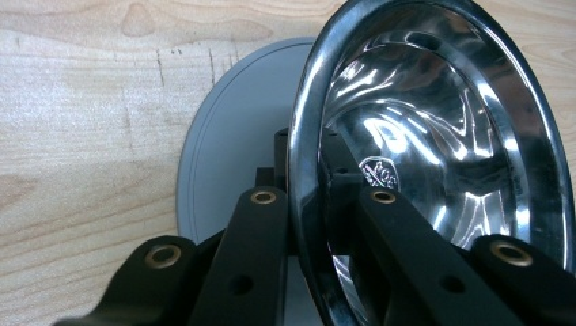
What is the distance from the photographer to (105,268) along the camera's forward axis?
0.312 ft

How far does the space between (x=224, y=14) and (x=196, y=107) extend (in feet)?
0.158

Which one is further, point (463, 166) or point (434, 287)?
point (463, 166)

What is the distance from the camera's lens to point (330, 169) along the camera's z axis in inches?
3.07

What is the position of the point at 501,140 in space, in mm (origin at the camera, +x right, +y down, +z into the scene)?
(97, -10, 131)

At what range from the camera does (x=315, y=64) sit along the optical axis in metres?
0.083

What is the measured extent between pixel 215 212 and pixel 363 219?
0.061m

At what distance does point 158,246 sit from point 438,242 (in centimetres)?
5.7

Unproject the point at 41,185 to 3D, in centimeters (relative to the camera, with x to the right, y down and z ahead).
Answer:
(-7.7, 0.7, 9.2)

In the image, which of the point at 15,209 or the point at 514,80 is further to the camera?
the point at 514,80

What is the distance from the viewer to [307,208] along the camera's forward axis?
0.252ft

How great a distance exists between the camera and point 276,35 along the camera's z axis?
143 mm

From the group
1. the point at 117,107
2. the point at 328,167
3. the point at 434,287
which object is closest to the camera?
the point at 434,287

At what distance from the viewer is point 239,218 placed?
6.8cm

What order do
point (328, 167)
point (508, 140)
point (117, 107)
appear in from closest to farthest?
point (328, 167), point (117, 107), point (508, 140)

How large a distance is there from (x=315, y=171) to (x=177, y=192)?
5.5 centimetres

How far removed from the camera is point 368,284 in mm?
68

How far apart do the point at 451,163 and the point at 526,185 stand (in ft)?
0.097

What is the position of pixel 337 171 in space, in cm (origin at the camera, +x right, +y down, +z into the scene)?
(1.3, 0.2, 7.8)

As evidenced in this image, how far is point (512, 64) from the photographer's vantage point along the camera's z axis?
0.121 metres

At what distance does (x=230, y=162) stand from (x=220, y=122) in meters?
0.017

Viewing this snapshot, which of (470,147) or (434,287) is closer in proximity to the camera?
(434,287)

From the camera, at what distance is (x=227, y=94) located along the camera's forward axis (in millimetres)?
123
